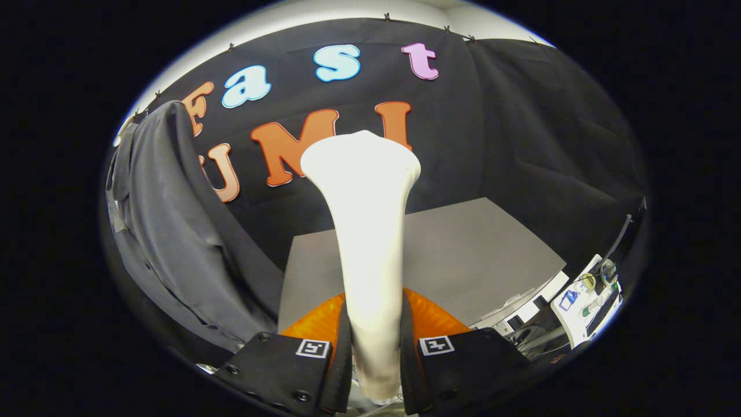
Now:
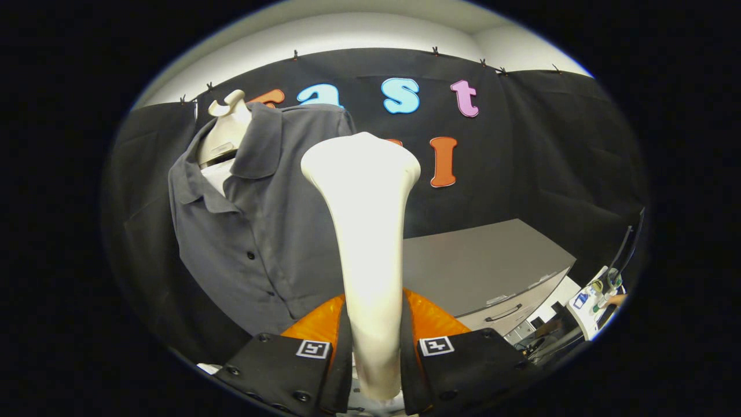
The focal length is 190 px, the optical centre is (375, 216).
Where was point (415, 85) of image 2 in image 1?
[355, 50]
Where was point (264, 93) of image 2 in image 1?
[197, 88]
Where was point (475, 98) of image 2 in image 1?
[434, 61]
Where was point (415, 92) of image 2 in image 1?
[355, 57]
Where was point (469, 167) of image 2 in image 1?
[428, 134]
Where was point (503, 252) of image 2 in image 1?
[450, 254]
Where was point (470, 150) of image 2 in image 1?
[429, 115]
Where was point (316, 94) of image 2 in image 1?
[243, 77]
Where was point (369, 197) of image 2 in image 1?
moved
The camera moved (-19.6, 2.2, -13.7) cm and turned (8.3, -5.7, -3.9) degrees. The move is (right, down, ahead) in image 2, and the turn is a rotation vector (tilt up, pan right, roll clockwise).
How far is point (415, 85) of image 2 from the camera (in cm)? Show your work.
Match in image 1: (355, 50)
Lens distortion: too large to triangulate
Estimated depth ≈ 78.1 cm
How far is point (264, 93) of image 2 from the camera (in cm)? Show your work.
Match in image 1: (197, 88)
Lens distortion: too large to triangulate
Estimated depth ≈ 65.8 cm
